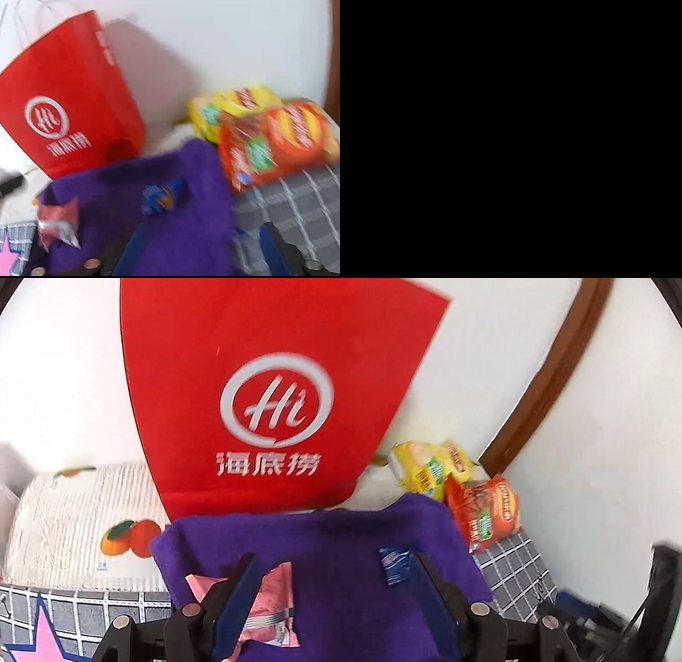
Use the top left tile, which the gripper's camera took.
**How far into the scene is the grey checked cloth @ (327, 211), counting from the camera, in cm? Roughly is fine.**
19 cm from the camera.

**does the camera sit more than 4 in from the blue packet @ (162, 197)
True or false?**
True

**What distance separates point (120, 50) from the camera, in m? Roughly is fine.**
Depth: 0.34 m.

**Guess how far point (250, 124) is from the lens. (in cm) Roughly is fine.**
The depth is 25 cm.

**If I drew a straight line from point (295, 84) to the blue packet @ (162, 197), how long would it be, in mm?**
Approximately 392 mm.

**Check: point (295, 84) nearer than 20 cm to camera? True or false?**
False

